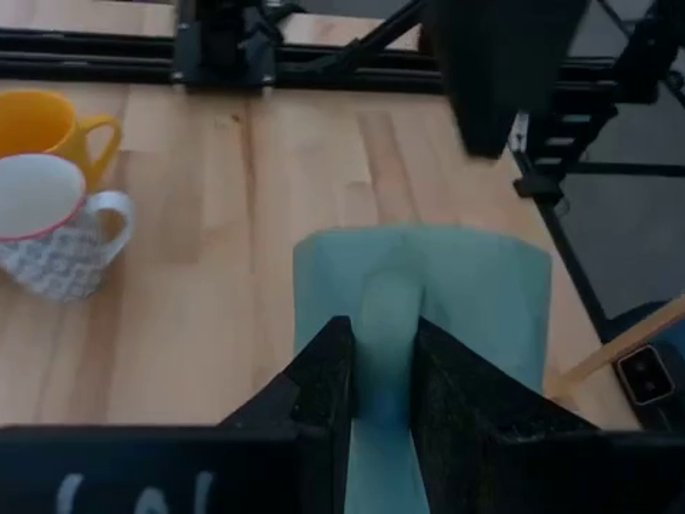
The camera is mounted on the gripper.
Along the camera's viewing axis, the spot at pixel 645,287 is 168.8 cm out.
Measured from the camera, the farther of the spot at pixel 618,249 and the spot at pixel 491,214 is the spot at pixel 618,249.
The Euclidean distance from the spot at pixel 645,287 to the spot at pixel 14,340 measures 191.0 cm.
